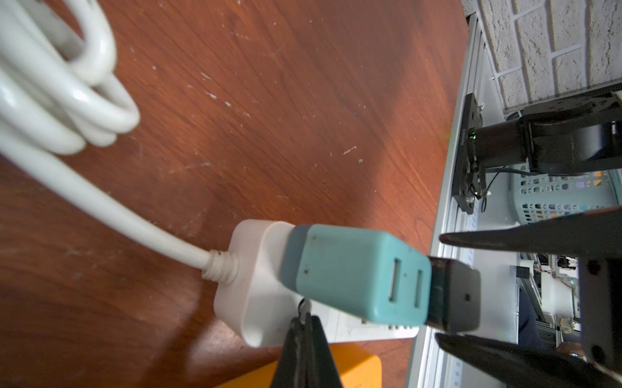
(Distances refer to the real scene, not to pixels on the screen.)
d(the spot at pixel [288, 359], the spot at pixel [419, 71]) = 298 mm
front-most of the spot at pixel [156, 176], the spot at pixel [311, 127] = The spot at pixel [156, 176]
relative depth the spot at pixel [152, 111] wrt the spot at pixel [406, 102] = -142 mm
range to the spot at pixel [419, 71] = 255 mm
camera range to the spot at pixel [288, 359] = 67 mm
